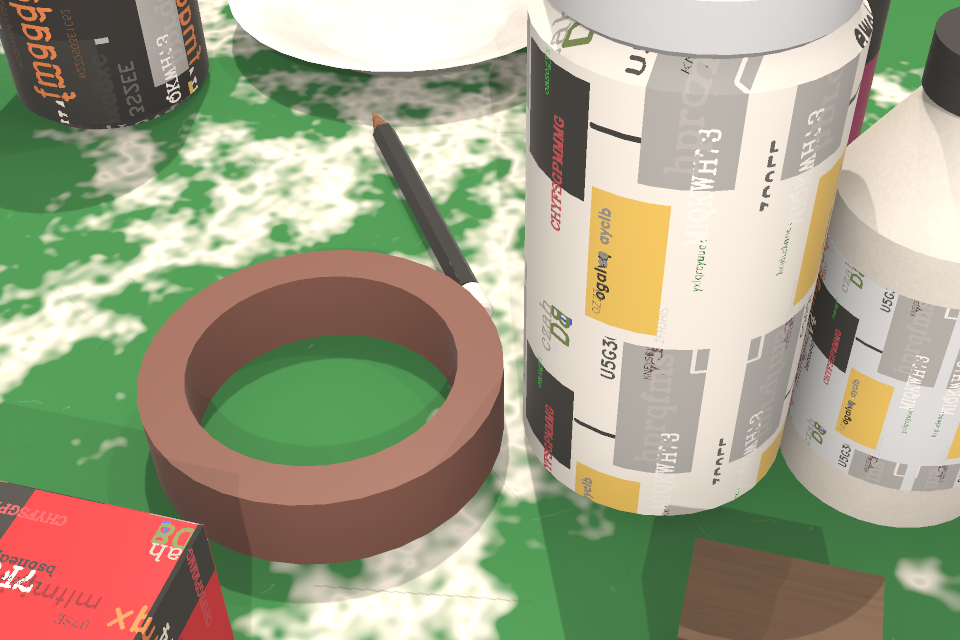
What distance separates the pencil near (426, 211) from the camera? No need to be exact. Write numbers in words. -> forty-one centimetres
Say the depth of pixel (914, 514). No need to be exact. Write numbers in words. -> thirty-two centimetres
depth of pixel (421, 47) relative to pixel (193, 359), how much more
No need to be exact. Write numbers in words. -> seventeen centimetres
